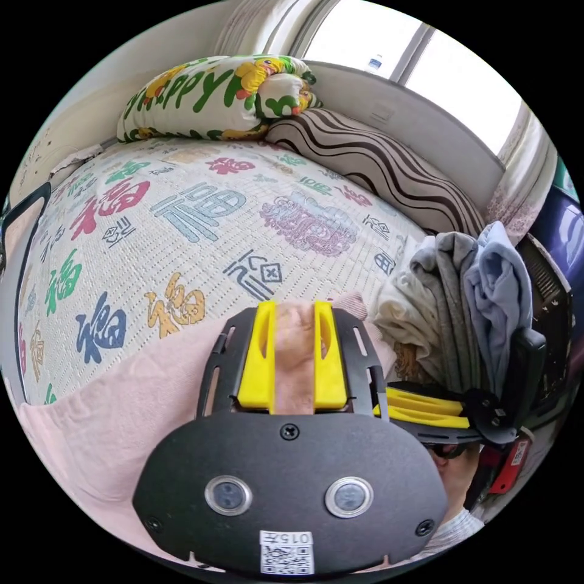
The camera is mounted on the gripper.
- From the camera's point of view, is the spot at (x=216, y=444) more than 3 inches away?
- no
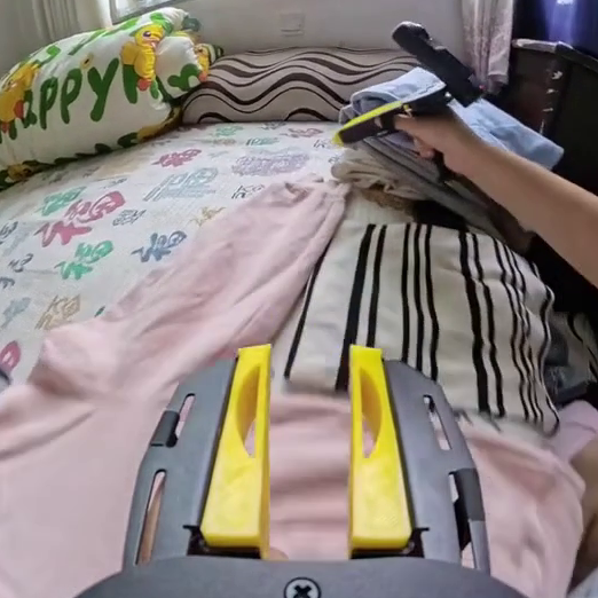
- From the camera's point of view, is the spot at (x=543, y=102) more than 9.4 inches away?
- yes
